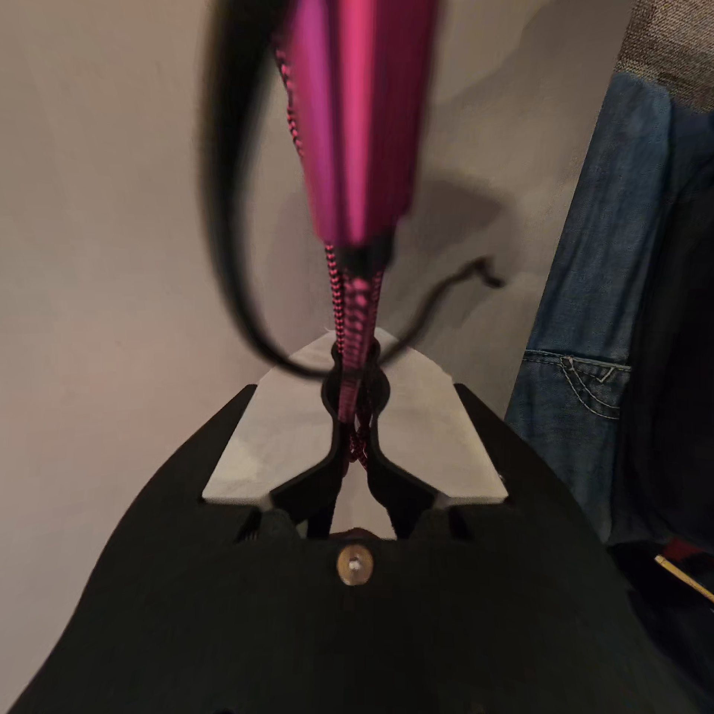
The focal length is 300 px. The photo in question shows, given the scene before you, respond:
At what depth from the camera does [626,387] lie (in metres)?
0.245

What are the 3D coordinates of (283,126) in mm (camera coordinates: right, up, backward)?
(-38, 119, -155)

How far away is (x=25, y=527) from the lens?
0.680 ft

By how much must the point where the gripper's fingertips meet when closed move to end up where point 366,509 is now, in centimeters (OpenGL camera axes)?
(0.8, -14.1, -11.4)

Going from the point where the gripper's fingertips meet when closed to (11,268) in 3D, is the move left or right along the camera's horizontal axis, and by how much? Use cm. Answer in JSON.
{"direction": "left", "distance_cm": 18.0}

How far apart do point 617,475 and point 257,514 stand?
1.087 feet

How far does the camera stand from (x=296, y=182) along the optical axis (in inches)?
6.51

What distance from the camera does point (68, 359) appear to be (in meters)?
0.175

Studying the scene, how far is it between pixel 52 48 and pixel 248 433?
0.195 meters

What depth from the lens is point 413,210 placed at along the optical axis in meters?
0.180

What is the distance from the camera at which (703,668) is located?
11.25 inches

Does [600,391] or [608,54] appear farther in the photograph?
[600,391]

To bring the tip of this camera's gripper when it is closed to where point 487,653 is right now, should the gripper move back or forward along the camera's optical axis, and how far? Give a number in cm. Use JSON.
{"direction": "back", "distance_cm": 10.3}

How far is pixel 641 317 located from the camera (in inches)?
9.14

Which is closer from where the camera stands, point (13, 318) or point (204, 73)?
point (204, 73)

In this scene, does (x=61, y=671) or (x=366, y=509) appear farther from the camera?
(x=366, y=509)

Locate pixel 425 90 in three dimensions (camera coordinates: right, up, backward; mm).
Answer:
(13, 49, -56)

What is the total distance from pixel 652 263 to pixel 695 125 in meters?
0.122

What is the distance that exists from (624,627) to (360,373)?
7.3 cm

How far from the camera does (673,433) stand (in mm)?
220

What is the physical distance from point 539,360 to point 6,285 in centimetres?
36.9

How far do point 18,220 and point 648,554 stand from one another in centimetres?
70.0

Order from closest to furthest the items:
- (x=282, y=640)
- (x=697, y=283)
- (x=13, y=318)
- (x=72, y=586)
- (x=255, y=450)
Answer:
(x=282, y=640)
(x=255, y=450)
(x=13, y=318)
(x=697, y=283)
(x=72, y=586)

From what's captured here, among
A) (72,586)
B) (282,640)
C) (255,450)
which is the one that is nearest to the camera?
(282,640)

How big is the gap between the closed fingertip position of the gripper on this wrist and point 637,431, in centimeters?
25.8

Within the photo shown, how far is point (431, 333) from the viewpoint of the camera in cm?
21.1

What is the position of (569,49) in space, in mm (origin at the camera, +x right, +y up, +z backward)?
(117, 170, -165)
